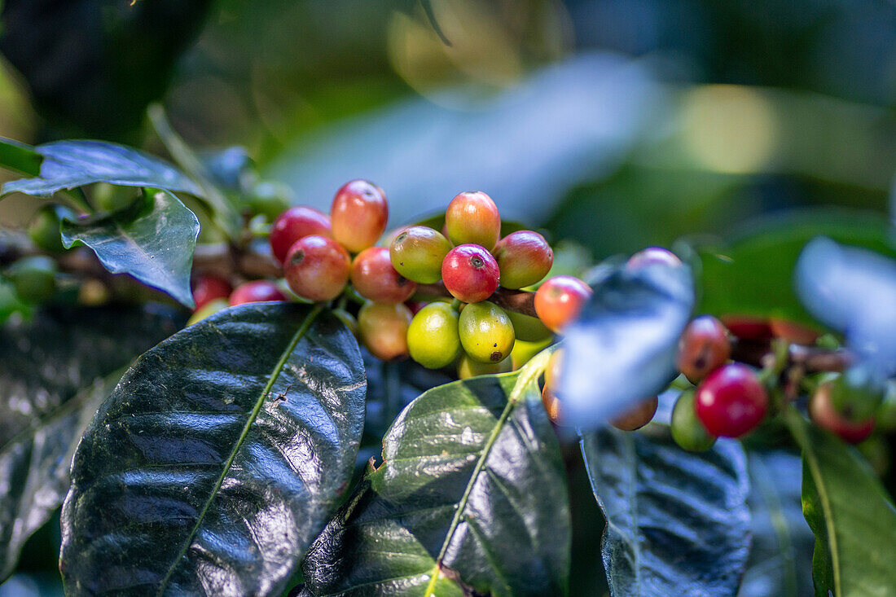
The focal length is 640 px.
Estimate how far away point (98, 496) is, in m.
0.116
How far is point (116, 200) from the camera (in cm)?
14.8
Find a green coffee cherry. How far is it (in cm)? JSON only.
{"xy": [435, 335], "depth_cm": 12.9}
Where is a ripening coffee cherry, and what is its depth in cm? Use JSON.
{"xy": [358, 214], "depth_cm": 14.2}
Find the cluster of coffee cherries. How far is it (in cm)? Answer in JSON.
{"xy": [414, 279], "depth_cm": 13.6}
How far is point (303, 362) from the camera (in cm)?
13.3
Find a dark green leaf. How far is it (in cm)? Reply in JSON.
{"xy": [455, 500], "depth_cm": 12.0}
